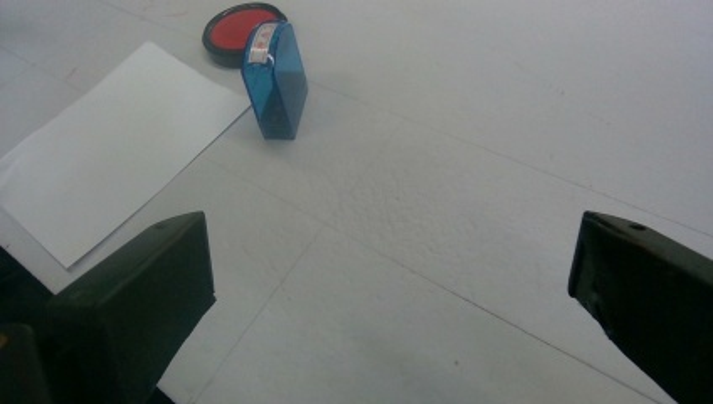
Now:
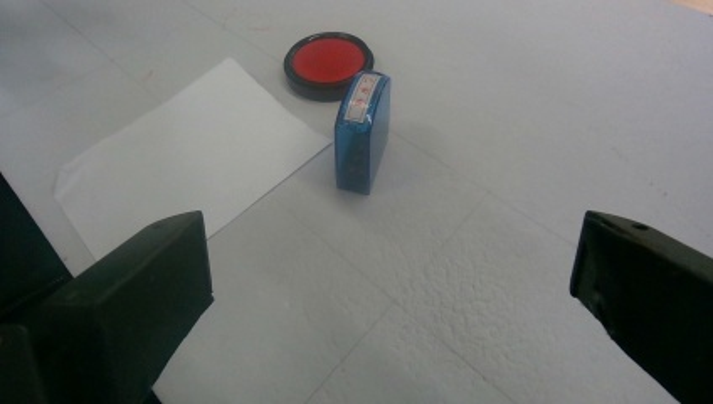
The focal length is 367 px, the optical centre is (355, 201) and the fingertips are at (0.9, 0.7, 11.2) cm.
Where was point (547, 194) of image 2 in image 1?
[458, 110]
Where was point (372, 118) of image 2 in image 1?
[274, 58]
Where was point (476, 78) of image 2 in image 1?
[387, 24]
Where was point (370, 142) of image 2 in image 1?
[277, 81]
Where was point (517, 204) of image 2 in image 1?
[431, 123]
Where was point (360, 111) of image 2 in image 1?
[261, 53]
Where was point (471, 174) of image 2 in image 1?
[388, 105]
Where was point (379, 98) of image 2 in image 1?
[278, 39]
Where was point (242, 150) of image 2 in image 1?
[172, 122]
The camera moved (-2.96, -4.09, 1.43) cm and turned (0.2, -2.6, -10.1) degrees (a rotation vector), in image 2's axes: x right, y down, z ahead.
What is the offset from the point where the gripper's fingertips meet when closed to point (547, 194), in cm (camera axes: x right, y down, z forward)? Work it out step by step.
Match in image 1: (458, 110)
Lens distortion: small
With the camera's turn undone = (458, 110) rotated by (-0.2, 2.6, 10.1) degrees = (491, 131)
Parallax in y = 131 - 194 = -63 px
Pixels from centre = 131 - 201 = -70 px
Depth = (focal length * move down - pixels from centre * move ahead) / parallax = (367 * (-4.09) - (-70) * 1.43) / (-63) = (-1501.03 - (-100.1)) / (-63) = -1400.93 / (-63) = 22.2 cm
Right of the camera = (x - centre x) * depth / focal length = (547 - 355) * 22.2 / 367 = 11.6 cm
Down from the camera = (y - centre y) * depth / focal length = (194 - 201) * 22.2 / 367 = -0.4 cm
Offset = (right, down, depth) - fingertips = (11.6, -0.4, 22.2) - (0.9, 0.7, 11.2) = (10.7, -1.1, 11.0) cm
Between the fingers? no
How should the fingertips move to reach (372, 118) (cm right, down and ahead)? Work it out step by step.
Match in image 1: (274, 58)
Lens distortion: small
With the camera's turn undone = (274, 58) rotated by (-0.2, 2.6, 10.1) degrees = (317, 50)
Parallax in y = 50 - 118 = -68 px
Pixels from centre = 50 - 201 = -151 px
Depth = (focal length * move down - pixels from centre * move ahead) / parallax = (367 * (-4.09) - (-151) * 1.43) / (-68) = (-1501.03 - (-215.93)) / (-68) = -1285.1 / (-68) = 18.9 cm
Right of the camera = (x - centre x) * depth / focal length = (372 - 355) * 18.9 / 367 = 0.9 cm
Down from the camera = (y - centre y) * depth / focal length = (118 - 201) * 18.9 / 367 = -4.3 cm
Offset = (right, down, depth) - fingertips = (0.9, -4.3, 18.9) - (0.9, 0.7, 11.2) = (0.0, -5.0, 7.7) cm
Between the fingers? no
